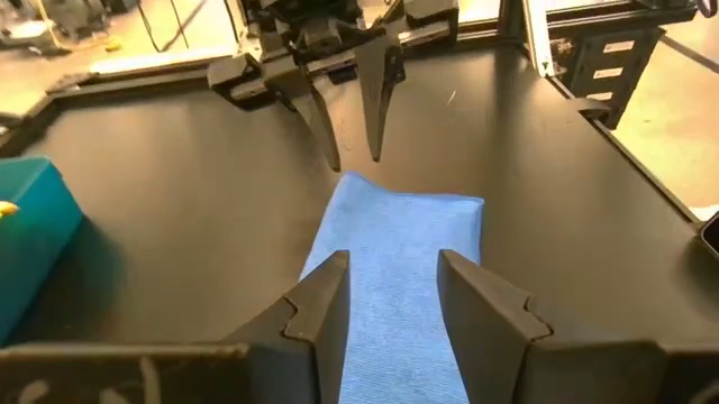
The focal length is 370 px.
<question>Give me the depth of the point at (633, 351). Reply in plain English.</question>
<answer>The z-distance from the camera to the point at (633, 351) is 3.9 centimetres.</answer>
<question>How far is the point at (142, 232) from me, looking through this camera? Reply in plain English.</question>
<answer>The depth of the point at (142, 232) is 35.5 centimetres.</answer>
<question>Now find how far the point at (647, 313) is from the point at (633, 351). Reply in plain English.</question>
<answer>Measured point to point, the point at (633, 351) and the point at (647, 313) are 26.6 centimetres apart.</answer>
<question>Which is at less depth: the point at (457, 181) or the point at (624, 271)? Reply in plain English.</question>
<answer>In the comparison between the point at (457, 181) and the point at (624, 271), the closer to the camera is the point at (624, 271).</answer>
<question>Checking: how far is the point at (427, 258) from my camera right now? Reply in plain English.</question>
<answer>The camera depth at the point at (427, 258) is 28.8 centimetres.</answer>
